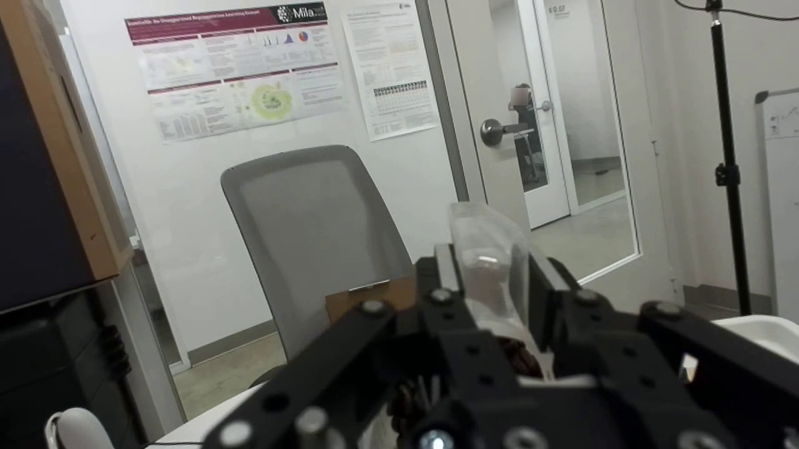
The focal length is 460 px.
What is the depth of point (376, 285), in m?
1.08
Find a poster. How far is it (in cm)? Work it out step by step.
Location: (240, 64)
Opposite edges: (145, 82), (334, 46)
Size in the image = sqrt((334 - 145)^2 + (82 - 46)^2) = 192 px
True size ≈ 81.6 cm
Distance = focal length * true size / size in the image = 460 * 81.6 / 192 = 195.5 cm
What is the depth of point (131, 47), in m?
1.83
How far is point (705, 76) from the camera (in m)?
1.70
